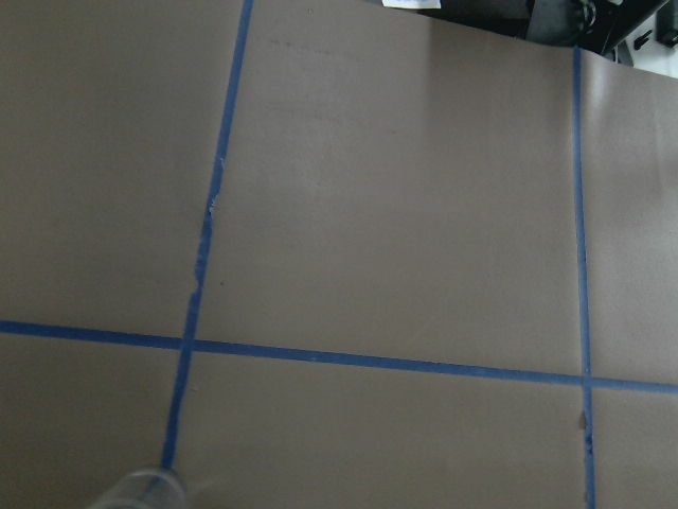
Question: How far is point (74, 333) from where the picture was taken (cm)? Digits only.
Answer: 41.2

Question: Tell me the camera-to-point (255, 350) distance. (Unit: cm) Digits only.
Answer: 44.2

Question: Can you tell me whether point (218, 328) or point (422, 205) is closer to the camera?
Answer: point (218, 328)

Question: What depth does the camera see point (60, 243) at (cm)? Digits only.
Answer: 42.6

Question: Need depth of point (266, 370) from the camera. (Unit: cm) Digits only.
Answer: 44.0

